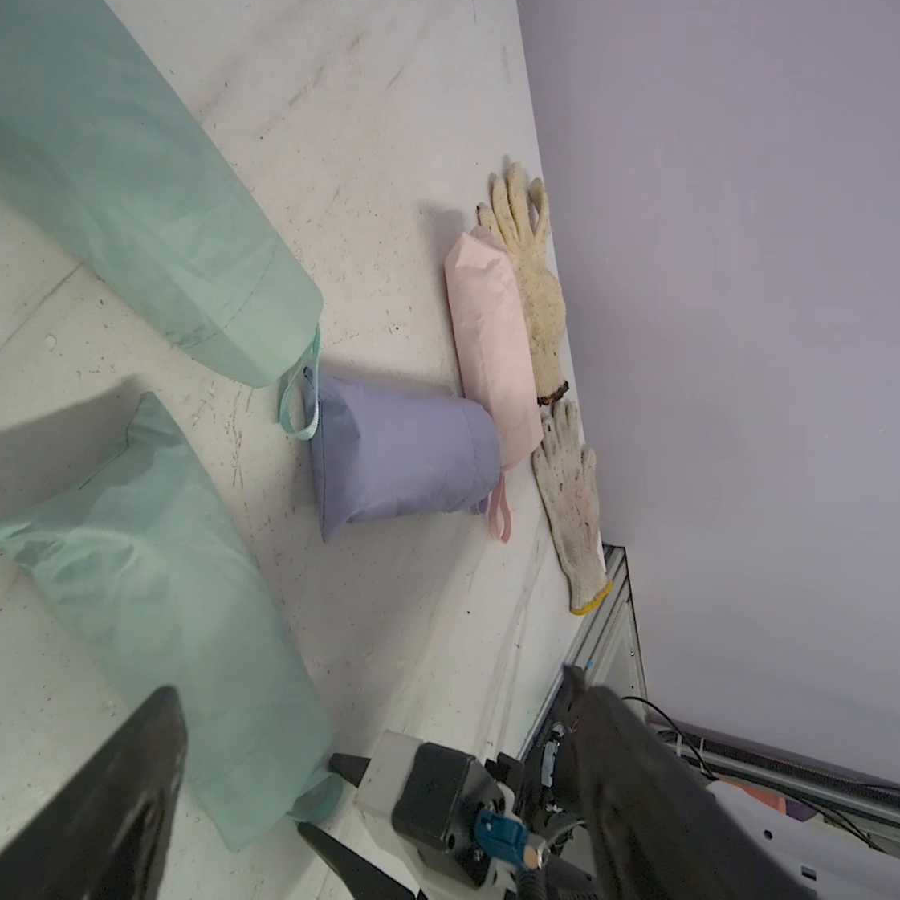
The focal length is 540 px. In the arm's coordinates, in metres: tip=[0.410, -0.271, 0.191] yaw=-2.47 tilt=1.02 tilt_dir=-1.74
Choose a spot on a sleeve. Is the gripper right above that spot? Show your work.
Sleeve: pixel (150, 588)
Where the gripper would land: (66, 607)
Gap right in the image: about 0.024 m
Gap up in the image: about 0.004 m
Image right, in the arm's axes = (cos(yaw), sin(yaw)) = (cos(-2.47), sin(-2.47)) = (-0.783, -0.622)
Image up, in the arm's axes = (-sin(yaw), cos(yaw)) = (0.622, -0.783)
Move = gap right * image right + gap up * image up = 0.024 * (-0.783, -0.622) + 0.004 * (0.622, -0.783) = (-0.016, -0.018) m
Goal = tip + move = (0.410, -0.271) + (-0.016, -0.018) = (0.394, -0.289) m
Length of the move = sqrt((-0.016)^2 + (-0.018)^2) = 0.024 m
Lined up (within 0.02 m)? 0.024 >= 0.02, so no
